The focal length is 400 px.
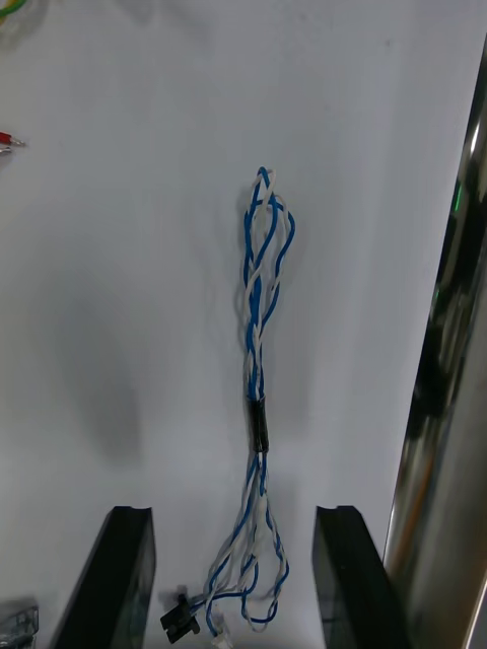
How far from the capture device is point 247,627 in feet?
0.468

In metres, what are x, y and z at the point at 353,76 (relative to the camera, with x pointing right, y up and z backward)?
(0.029, 0.061, -0.097)

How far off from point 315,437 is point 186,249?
69 millimetres

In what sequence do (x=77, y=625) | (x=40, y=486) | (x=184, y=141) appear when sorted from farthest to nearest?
(x=40, y=486) > (x=184, y=141) > (x=77, y=625)

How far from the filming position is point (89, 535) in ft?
0.406

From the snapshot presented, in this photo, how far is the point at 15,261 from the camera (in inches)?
3.89

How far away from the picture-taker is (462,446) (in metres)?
0.116

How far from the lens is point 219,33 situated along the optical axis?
9.1 centimetres

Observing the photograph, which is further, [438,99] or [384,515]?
[384,515]

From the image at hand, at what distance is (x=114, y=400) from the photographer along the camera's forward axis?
11.2cm

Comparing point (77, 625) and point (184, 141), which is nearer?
point (77, 625)

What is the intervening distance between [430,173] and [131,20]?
0.082m

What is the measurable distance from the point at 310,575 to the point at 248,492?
44mm

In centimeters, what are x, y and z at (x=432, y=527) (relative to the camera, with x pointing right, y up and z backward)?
(6.4, -6.6, -12.8)

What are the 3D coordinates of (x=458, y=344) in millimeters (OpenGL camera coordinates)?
(65, -6, -116)

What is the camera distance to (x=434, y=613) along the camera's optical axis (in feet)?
0.419

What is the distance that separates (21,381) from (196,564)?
0.082 metres

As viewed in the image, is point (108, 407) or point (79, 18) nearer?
point (79, 18)

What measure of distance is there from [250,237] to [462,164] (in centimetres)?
6.0

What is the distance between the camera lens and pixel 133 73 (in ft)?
0.299

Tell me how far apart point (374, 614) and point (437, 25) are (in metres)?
0.131

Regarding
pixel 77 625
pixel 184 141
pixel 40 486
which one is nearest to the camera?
pixel 77 625

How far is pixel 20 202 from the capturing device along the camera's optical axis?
0.095 m
